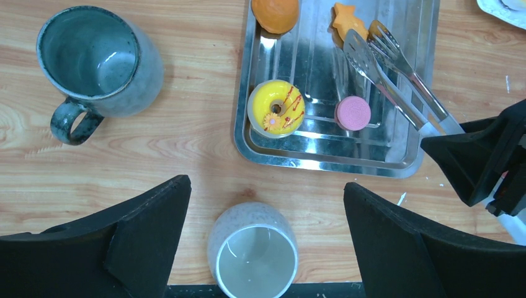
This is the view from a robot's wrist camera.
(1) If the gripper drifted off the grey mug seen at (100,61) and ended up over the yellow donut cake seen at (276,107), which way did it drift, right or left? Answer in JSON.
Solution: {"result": "right"}
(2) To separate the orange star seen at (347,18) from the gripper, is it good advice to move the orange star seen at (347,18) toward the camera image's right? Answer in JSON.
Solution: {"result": "yes"}
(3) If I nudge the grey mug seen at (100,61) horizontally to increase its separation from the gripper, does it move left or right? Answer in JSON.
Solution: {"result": "left"}
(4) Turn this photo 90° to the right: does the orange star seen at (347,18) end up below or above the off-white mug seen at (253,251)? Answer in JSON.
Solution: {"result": "below"}
